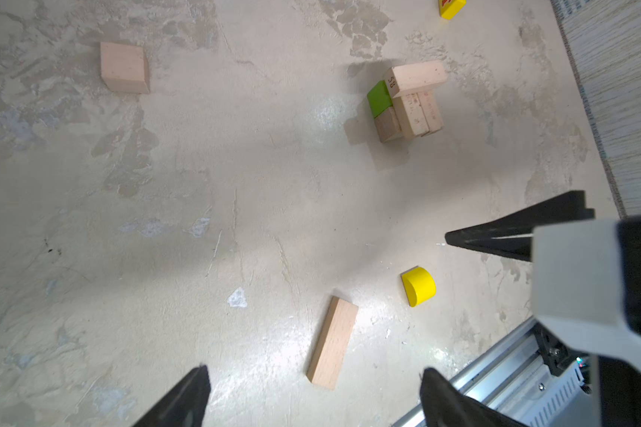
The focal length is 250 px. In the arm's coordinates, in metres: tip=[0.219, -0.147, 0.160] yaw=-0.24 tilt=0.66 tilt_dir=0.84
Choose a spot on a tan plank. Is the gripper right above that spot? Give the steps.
Tan plank: at (327, 357)
Spot straight below the gripper: (257, 288)
Error right in the picture ≈ 0.064 m
Error up in the picture ≈ -0.061 m
Picture right, in the arm's axes = (cos(yaw), sin(yaw)) = (cos(-0.24), sin(-0.24)) = (0.971, -0.238)
Picture up, in the arm's axes = (-sin(yaw), cos(yaw)) = (0.238, 0.971)
Move = error right × picture right + error up × picture up = 0.064 × (0.971, -0.238) + (-0.061) × (0.238, 0.971) = (0.048, -0.074) m
Target = tip + move = (0.219, -0.147) + (0.048, -0.074) = (0.267, -0.221) m
Length of the move = √(0.048² + (-0.074)²) = 0.088 m
Lined up (within 0.02 m)? 0.088 ≥ 0.02, so no
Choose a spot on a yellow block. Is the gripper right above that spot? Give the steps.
Yellow block: at (420, 286)
Spot straight below the gripper: (257, 288)
Error right in the picture ≈ 0.179 m
Error up in the picture ≈ -0.008 m
Picture right, in the arm's axes = (cos(yaw), sin(yaw)) = (cos(-0.24), sin(-0.24)) = (0.971, -0.238)
Picture up, in the arm's axes = (-sin(yaw), cos(yaw)) = (0.238, 0.971)
Move = error right × picture right + error up × picture up = 0.179 × (0.971, -0.238) + (-0.008) × (0.238, 0.971) = (0.172, -0.050) m
Target = tip + move = (0.219, -0.147) + (0.172, -0.050) = (0.391, -0.197) m
Length of the move = √(0.172² + (-0.050)²) = 0.179 m
Lined up (within 0.02 m)? 0.179 ≥ 0.02, so no
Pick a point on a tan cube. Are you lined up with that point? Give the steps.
Tan cube: at (124, 60)
Spot straight below the gripper: (257, 288)
Error right in the picture ≈ -0.111 m
Error up in the picture ≈ 0.179 m
Picture right, in the arm's axes = (cos(yaw), sin(yaw)) = (cos(-0.24), sin(-0.24)) = (0.971, -0.238)
Picture up, in the arm's axes = (-sin(yaw), cos(yaw)) = (0.238, 0.971)
Move = error right × picture right + error up × picture up = -0.111 × (0.971, -0.238) + 0.179 × (0.238, 0.971) = (-0.065, 0.200) m
Target = tip + move = (0.219, -0.147) + (-0.065, 0.200) = (0.154, 0.053) m
Length of the move = √((-0.065)² + 0.200²) = 0.210 m
Lined up (within 0.02 m)? 0.210 ≥ 0.02, so no
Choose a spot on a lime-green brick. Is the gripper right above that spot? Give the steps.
Lime-green brick: at (380, 99)
Spot straight below the gripper: (257, 288)
Error right in the picture ≈ 0.137 m
Error up in the picture ≈ 0.195 m
Picture right, in the arm's axes = (cos(yaw), sin(yaw)) = (cos(-0.24), sin(-0.24)) = (0.971, -0.238)
Picture up, in the arm's axes = (-sin(yaw), cos(yaw)) = (0.238, 0.971)
Move = error right × picture right + error up × picture up = 0.137 × (0.971, -0.238) + 0.195 × (0.238, 0.971) = (0.179, 0.157) m
Target = tip + move = (0.219, -0.147) + (0.179, 0.157) = (0.398, 0.010) m
Length of the move = √(0.179² + 0.157²) = 0.238 m
Lined up (within 0.02 m)? 0.238 ≥ 0.02, so no
